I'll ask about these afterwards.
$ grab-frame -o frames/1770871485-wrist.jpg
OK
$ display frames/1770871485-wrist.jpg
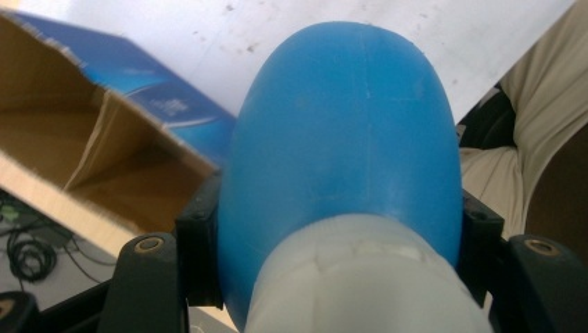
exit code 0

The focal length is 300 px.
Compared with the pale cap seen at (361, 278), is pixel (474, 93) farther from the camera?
yes
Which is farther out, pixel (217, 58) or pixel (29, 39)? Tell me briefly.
Pixel (217, 58), by depth.
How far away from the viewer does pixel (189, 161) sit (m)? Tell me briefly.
Pixel (189, 161) sits about 0.406 m away.
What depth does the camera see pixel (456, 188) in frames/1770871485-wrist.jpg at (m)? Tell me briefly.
I'd say 0.075 m.
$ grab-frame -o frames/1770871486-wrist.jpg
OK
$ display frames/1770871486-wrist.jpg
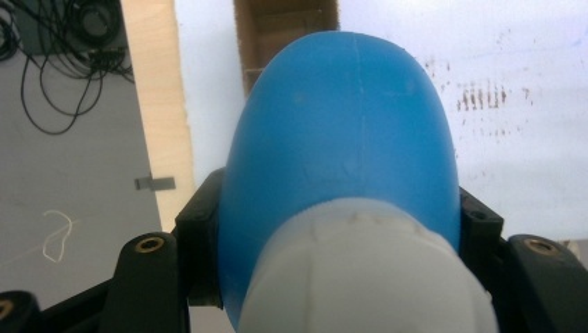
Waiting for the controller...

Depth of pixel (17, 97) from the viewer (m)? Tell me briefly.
The depth is 1.196 m.
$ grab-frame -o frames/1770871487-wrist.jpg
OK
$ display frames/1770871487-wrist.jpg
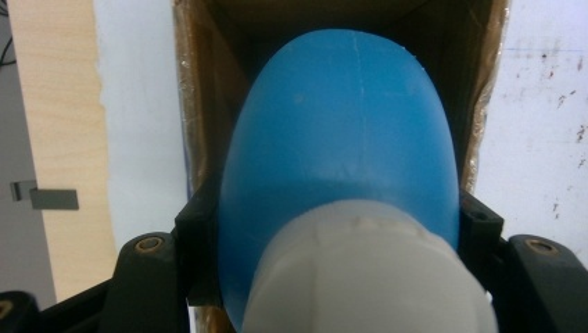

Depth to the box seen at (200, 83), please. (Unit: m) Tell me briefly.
Approximately 0.101 m.
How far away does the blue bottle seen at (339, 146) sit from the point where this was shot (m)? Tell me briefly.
0.068 m, roughly.
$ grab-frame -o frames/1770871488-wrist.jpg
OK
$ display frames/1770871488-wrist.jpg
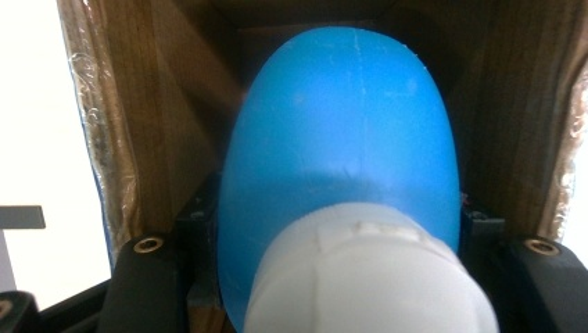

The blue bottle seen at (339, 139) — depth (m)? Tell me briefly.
It's 0.068 m away.
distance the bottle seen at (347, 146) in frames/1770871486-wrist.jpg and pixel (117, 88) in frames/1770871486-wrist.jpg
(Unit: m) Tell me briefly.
~1.344 m
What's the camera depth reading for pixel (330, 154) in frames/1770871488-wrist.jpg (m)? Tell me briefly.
It's roughly 0.068 m from the lens.
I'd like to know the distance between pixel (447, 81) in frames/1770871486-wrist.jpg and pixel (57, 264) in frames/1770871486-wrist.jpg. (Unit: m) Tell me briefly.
That's roughly 1.640 m.
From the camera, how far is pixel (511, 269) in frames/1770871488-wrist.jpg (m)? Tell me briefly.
Maybe 0.065 m.
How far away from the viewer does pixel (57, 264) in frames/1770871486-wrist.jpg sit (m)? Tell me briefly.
It's 1.317 m away.
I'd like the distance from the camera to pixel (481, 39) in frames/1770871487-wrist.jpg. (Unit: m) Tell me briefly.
The camera is 0.097 m from pixel (481, 39) in frames/1770871487-wrist.jpg.
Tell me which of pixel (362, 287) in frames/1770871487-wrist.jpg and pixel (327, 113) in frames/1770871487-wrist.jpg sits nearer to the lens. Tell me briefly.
That's pixel (362, 287) in frames/1770871487-wrist.jpg.
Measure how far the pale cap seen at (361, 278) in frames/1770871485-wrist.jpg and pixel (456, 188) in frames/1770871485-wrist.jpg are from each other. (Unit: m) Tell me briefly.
roughly 0.043 m
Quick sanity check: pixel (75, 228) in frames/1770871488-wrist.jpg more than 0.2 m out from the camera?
yes
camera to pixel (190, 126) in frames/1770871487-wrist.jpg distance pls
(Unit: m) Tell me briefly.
About 0.101 m.
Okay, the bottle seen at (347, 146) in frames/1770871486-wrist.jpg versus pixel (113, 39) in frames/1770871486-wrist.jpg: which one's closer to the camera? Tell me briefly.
The bottle seen at (347, 146) in frames/1770871486-wrist.jpg, it seems.
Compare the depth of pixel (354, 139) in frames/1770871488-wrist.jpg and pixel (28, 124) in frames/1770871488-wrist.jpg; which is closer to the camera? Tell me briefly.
Pixel (354, 139) in frames/1770871488-wrist.jpg, by the look of it.
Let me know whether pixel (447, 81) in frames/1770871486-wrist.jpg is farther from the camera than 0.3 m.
yes
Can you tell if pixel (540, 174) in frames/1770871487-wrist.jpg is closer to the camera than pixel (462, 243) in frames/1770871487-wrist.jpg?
no
